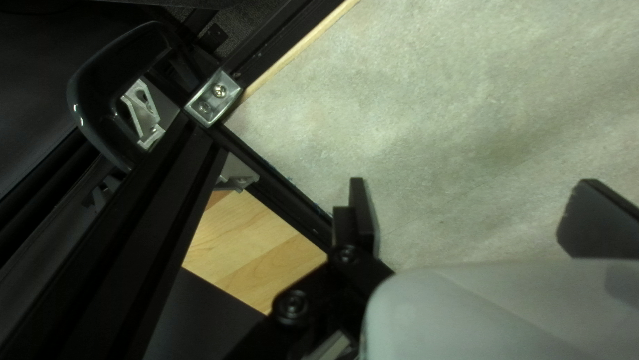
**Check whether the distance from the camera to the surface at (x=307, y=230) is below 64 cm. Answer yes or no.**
Yes.

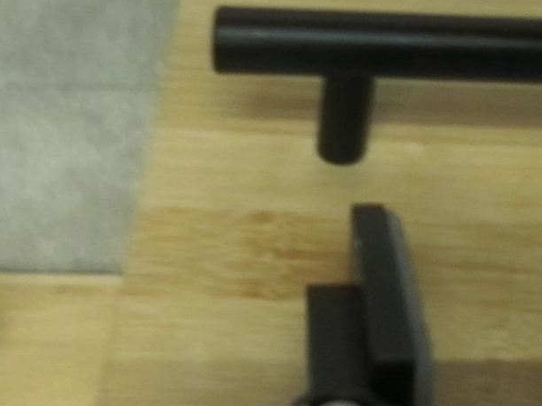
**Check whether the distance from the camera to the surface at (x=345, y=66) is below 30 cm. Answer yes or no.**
Yes.

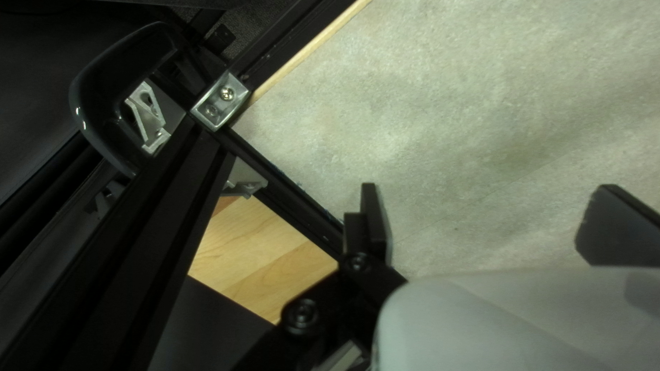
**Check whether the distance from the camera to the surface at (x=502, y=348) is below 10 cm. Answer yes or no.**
Yes.

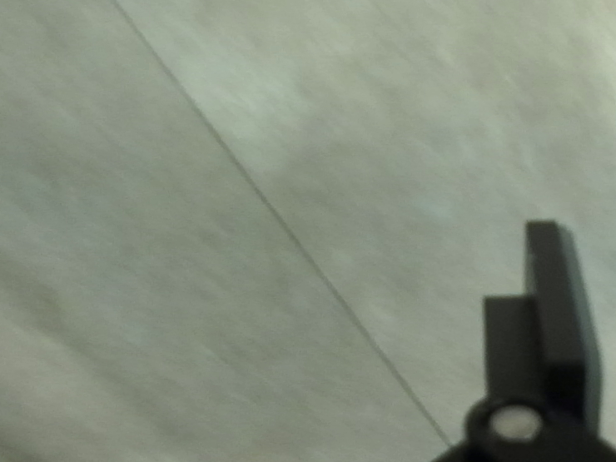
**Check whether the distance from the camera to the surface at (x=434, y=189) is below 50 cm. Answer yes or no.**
Yes.

